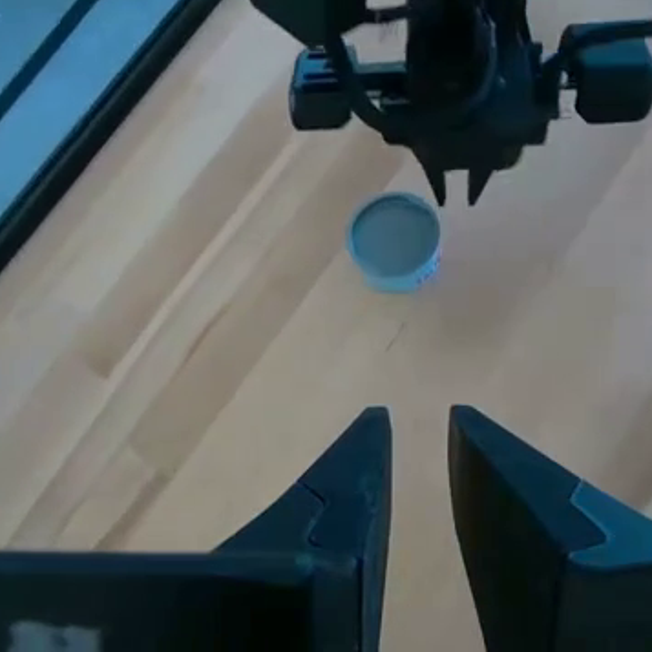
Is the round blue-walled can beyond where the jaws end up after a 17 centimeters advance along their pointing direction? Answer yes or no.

Yes.

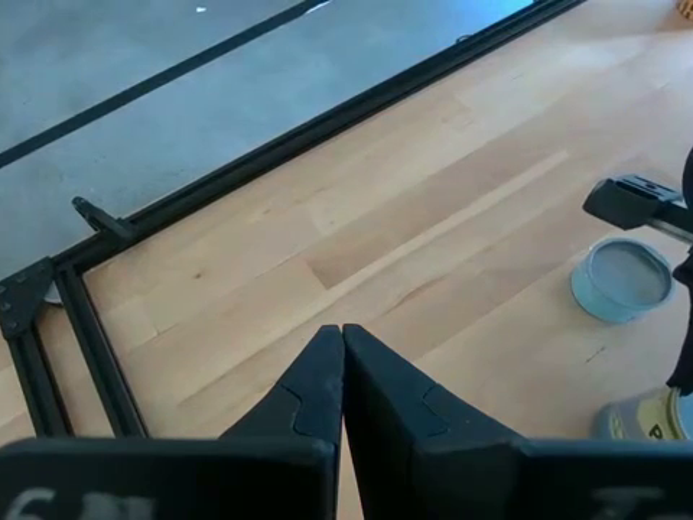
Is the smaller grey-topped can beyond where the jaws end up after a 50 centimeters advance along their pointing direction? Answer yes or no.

No.

